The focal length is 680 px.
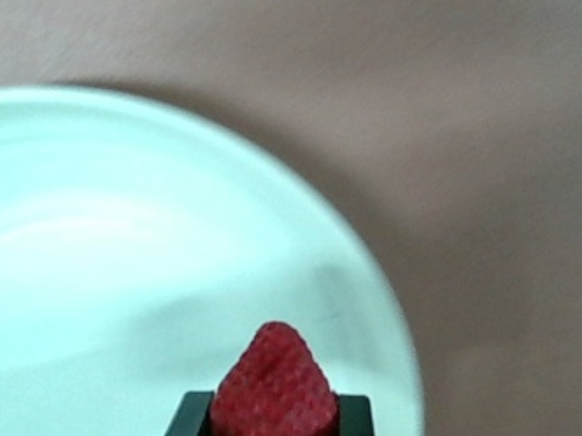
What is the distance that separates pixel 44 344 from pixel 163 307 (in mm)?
38

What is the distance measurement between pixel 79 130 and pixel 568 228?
14.8cm

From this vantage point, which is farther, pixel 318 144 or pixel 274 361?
pixel 318 144

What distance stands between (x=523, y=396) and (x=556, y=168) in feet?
0.251

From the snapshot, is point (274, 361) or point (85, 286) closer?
point (274, 361)

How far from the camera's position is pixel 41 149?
0.188 metres

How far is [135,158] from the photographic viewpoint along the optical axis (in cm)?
18.9

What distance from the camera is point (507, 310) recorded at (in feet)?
0.703

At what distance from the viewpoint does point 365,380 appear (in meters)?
0.205

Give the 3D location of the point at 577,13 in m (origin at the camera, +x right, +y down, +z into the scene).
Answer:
(0.083, -0.059, 0.191)

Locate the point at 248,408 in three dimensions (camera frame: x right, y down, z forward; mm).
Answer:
(-9, 39, 140)

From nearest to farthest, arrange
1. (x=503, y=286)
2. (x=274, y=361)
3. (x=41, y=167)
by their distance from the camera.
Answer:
(x=274, y=361) → (x=41, y=167) → (x=503, y=286)

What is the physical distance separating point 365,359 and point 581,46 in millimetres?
112

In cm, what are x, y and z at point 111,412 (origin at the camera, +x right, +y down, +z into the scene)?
(-5.6, 6.1, 21.5)

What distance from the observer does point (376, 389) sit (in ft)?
0.668

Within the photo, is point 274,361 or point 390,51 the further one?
point 390,51

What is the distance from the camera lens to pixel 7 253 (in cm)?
20.1

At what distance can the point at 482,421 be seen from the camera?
0.224m

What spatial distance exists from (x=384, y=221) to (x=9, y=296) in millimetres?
114

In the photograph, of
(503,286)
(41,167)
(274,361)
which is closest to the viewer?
(274,361)

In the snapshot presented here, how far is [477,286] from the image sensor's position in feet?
0.696

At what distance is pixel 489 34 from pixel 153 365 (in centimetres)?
14.1

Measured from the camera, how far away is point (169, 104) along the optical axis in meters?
0.196
